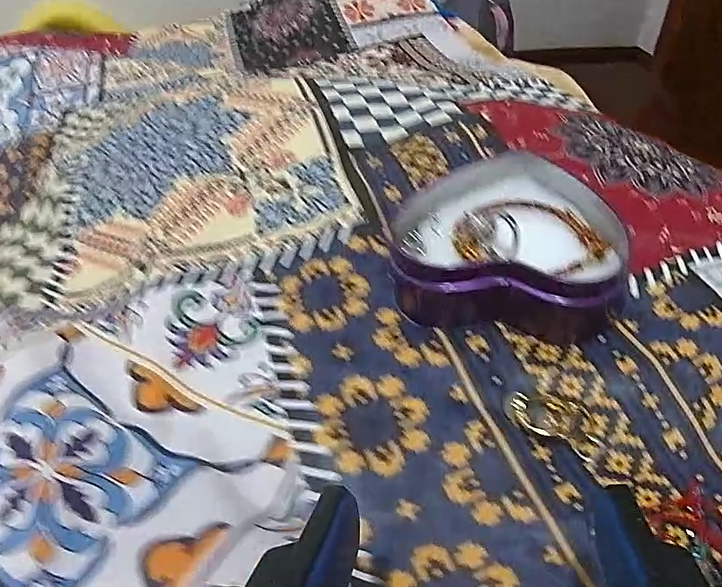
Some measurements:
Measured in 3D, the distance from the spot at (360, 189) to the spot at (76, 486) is 20.5cm.
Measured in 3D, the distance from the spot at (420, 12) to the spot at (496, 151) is 46.8cm.
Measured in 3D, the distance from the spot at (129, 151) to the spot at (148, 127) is 2.6cm.
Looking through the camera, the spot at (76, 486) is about 15.7cm away.
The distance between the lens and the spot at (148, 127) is 34.6cm.
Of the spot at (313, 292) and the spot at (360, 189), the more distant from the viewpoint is the spot at (360, 189).
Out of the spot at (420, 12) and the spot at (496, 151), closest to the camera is the spot at (496, 151).
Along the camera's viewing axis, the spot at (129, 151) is 33.2cm out.
